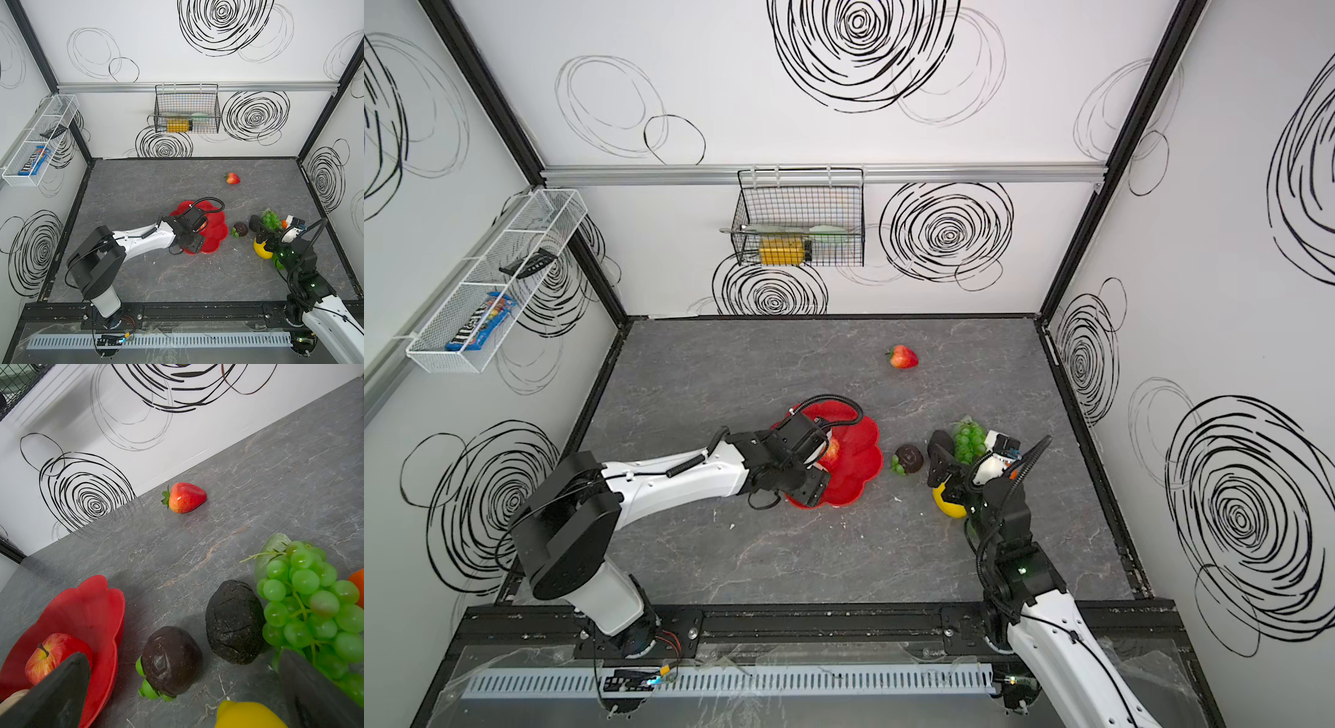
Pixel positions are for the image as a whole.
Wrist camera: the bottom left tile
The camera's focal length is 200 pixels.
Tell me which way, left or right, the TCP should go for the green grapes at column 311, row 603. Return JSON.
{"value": "right"}

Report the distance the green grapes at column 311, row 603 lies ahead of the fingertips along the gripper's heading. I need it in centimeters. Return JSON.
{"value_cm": 5.3}

